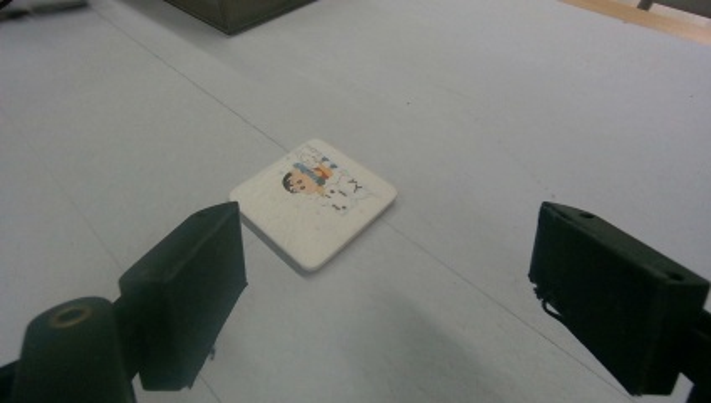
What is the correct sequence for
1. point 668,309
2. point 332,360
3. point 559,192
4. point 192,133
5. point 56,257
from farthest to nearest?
point 192,133 > point 559,192 > point 56,257 > point 332,360 > point 668,309

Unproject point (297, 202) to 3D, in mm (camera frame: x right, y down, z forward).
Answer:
(-26, 1, 164)

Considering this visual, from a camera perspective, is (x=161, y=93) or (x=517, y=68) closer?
(x=161, y=93)

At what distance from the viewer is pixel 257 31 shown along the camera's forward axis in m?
0.276

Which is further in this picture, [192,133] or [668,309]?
[192,133]

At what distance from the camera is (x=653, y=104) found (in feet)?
0.750

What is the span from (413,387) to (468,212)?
0.082 metres

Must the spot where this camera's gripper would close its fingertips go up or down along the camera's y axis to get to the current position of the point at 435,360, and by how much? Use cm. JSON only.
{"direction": "down", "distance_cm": 4.9}

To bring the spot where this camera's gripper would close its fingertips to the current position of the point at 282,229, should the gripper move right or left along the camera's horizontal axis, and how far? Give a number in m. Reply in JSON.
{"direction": "left", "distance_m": 0.040}

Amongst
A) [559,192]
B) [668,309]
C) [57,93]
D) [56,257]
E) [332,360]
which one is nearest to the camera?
[668,309]

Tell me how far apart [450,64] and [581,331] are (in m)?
0.212

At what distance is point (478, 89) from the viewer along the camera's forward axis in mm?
234

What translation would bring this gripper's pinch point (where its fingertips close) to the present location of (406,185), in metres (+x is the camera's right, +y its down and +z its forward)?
(0.017, -0.014, 0.067)

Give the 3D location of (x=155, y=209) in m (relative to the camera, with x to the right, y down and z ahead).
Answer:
(-0.092, 0.004, 0.167)

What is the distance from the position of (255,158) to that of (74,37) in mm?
196

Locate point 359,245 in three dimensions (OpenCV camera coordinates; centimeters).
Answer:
(0.2, 1.9, 15.7)

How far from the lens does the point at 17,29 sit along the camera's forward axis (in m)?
0.269

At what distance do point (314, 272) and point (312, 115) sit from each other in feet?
0.337

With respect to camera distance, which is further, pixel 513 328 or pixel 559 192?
pixel 559 192

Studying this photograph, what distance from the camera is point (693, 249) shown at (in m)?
0.161

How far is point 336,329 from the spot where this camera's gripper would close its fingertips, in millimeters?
49

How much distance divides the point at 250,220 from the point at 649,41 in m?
0.328

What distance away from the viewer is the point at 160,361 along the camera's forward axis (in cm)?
6.6

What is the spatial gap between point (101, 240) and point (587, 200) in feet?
0.736

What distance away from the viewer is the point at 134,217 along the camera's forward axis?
164 mm

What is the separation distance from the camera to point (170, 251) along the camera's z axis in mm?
72

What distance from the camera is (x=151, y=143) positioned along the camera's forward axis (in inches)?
7.66
